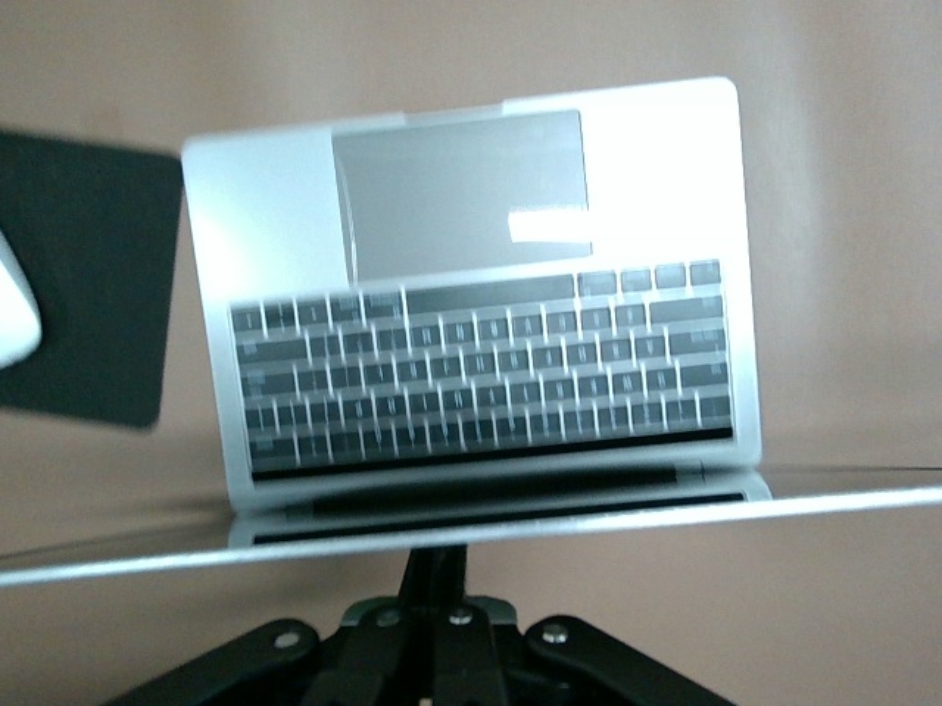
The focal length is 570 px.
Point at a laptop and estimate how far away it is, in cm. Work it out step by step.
Position in the image: (495, 293)
Edge pixels: (205, 318), (748, 270)
Span in the image = √((748 − 205)² + (318 − 270)²) = 545 px
True span ≈ 30.3 cm
Distance = focal length × true span ÷ span in the image = 570 × 30.3 ÷ 545 = 31.7 cm
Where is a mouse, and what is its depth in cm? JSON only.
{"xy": [21, 330], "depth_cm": 31.5}
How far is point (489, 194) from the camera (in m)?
0.31
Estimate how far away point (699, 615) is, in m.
0.33
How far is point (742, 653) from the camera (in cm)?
32.9
